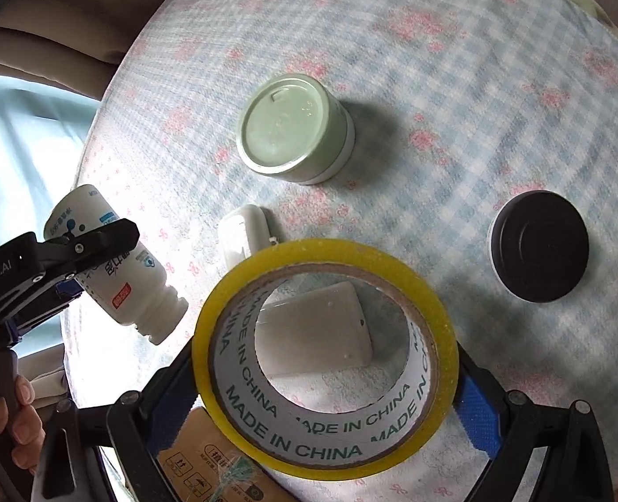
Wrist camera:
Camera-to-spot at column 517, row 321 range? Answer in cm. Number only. 13.8
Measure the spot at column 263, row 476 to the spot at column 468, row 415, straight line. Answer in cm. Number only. 26.7
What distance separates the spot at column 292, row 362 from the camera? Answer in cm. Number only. 19.1
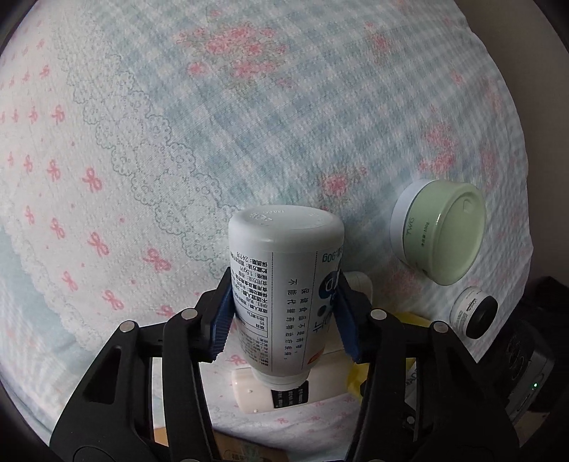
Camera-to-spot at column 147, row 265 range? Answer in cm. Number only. 12.0
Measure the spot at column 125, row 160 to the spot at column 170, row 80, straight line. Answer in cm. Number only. 5.6
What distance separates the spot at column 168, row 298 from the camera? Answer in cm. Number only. 12.6
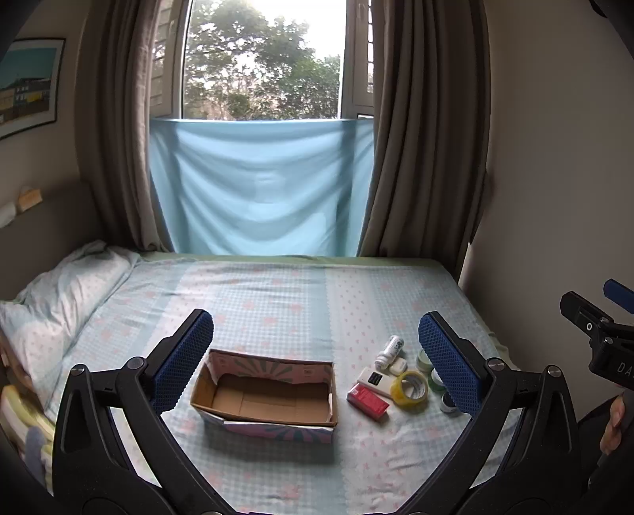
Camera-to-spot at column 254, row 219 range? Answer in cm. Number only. 118.6
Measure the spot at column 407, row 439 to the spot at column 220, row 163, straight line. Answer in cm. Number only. 128.3
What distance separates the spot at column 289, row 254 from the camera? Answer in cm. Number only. 125.5
